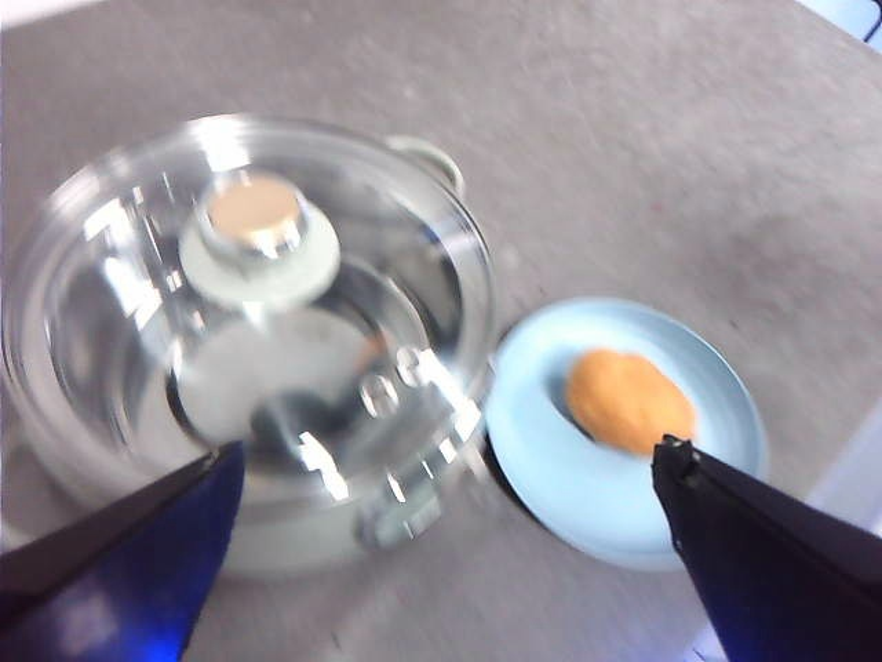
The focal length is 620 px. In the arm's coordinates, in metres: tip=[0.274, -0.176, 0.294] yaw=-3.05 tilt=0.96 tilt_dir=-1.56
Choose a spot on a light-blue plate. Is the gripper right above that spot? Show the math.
Light-blue plate: pixel (586, 488)
Going straight down, the gripper lands at: (396, 651)
Gap right in the picture ≈ 0.123 m
Gap up in the picture ≈ 0.098 m
Picture right, in the arm's axes = (cos(yaw), sin(yaw)) = (cos(-3.05), sin(-3.05)) = (-0.996, -0.091)
Picture up, in the arm's axes = (-sin(yaw), cos(yaw)) = (0.091, -0.996)
Move = gap right * picture right + gap up * picture up = 0.123 * (-0.996, -0.091) + 0.098 * (0.091, -0.996) = (-0.114, -0.109) m
New position = tip + move = (0.274, -0.176) + (-0.114, -0.109) = (0.160, -0.285) m
Distance to move = sqrt((-0.114)^2 + (-0.109)^2) = 0.158 m
Lined up (within 0.02 m)? 0.158 >= 0.02, so no
